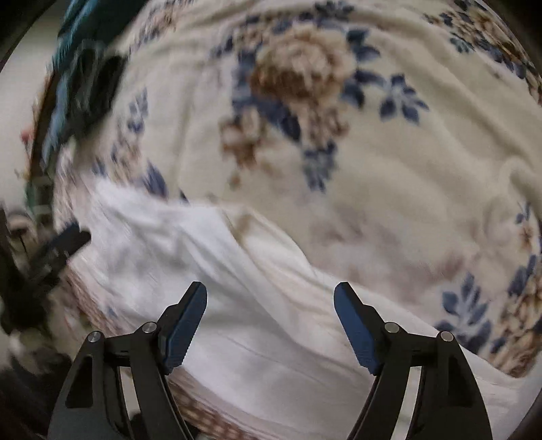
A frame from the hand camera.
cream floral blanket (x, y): (390,176)
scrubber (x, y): not in the image
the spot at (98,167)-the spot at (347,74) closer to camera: the spot at (347,74)
